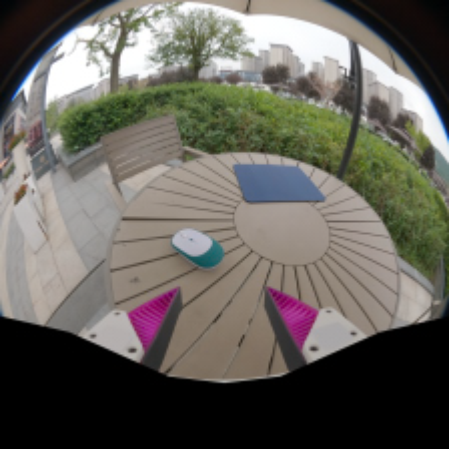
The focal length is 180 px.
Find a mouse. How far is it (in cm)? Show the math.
Position in the image: (199, 249)
Edge pixels: (189, 259), (208, 235)
Apparent size = √((208 - 189)² + (259 - 235)²) = 31 px
True size ≈ 5.3 cm
Distance from the camera = focal length × true size / apparent size = 180 × 5.3 / 31 = 30.8 cm
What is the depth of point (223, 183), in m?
0.491
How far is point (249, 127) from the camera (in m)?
1.708
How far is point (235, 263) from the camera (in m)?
0.306
